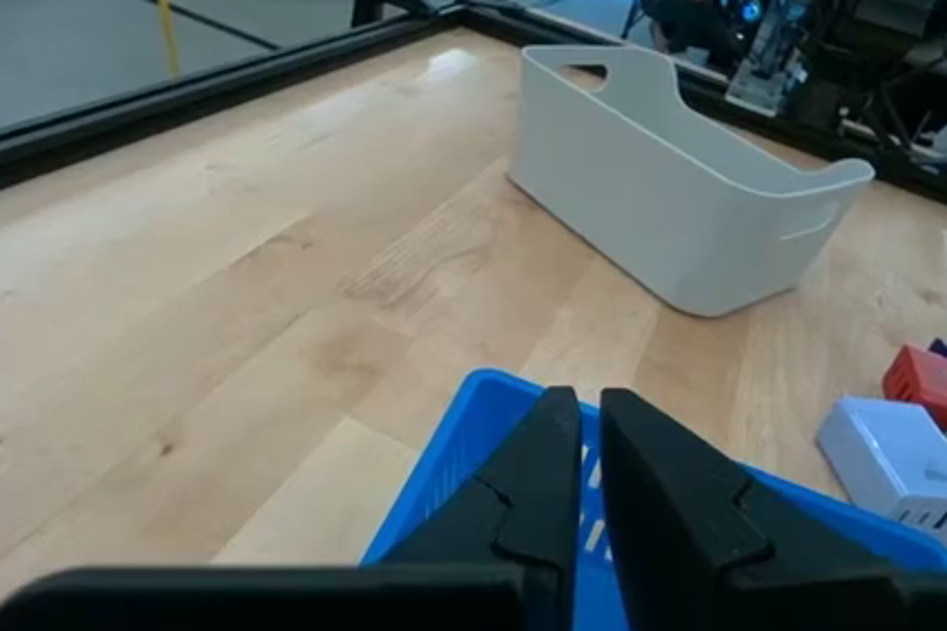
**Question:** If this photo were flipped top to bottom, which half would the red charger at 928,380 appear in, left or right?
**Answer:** Right

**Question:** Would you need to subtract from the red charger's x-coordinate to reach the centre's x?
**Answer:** Yes

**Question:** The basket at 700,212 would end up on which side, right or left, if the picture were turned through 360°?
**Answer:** Right

